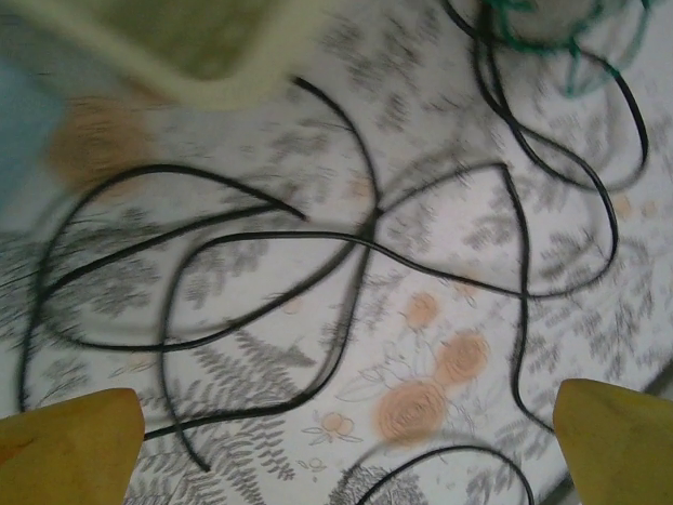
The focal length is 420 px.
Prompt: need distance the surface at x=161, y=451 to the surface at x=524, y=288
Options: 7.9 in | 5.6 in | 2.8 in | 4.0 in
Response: 7.9 in

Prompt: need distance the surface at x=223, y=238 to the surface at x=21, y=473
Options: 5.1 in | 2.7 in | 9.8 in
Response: 5.1 in

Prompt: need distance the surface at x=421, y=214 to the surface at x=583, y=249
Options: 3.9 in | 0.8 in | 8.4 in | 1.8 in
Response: 3.9 in

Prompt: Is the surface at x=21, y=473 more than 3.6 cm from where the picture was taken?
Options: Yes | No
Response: Yes

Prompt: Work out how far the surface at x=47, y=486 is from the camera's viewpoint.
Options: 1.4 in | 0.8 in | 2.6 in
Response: 2.6 in

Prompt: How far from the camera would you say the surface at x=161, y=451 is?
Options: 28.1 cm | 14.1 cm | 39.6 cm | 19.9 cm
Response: 19.9 cm

